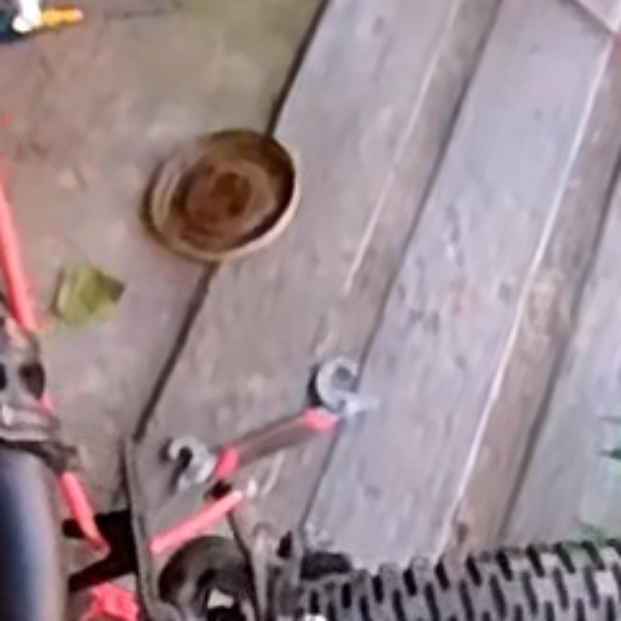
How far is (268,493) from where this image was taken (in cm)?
128.8

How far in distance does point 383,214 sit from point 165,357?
22.2 cm

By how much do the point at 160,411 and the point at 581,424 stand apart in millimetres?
340

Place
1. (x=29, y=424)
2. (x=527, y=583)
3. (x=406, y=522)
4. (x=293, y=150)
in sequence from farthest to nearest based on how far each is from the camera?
(x=293, y=150), (x=406, y=522), (x=527, y=583), (x=29, y=424)

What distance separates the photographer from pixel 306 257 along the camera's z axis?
1.36 m

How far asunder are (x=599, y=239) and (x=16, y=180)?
1.724ft

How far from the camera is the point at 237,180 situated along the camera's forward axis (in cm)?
138.9

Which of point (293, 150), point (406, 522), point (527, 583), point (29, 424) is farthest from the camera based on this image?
point (293, 150)

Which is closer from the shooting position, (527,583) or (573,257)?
(527,583)

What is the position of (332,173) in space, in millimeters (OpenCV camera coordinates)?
(19, -117, 1396)

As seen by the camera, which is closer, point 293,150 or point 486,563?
point 486,563

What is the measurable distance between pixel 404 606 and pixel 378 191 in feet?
2.30

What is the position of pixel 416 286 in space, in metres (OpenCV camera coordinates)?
(0.089, -0.020, 1.358)

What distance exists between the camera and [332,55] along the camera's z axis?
4.717ft

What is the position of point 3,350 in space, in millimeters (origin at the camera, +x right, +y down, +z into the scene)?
(-84, 11, 447)

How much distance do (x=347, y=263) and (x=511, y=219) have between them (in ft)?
0.47

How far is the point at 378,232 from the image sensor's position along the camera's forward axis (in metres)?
1.38

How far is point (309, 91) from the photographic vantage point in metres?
1.43

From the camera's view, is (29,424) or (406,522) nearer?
(29,424)

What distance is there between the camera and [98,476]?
1300 millimetres

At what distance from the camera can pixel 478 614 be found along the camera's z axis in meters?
0.73

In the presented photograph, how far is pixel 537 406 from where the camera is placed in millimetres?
1316

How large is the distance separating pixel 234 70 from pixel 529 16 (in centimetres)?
27.0
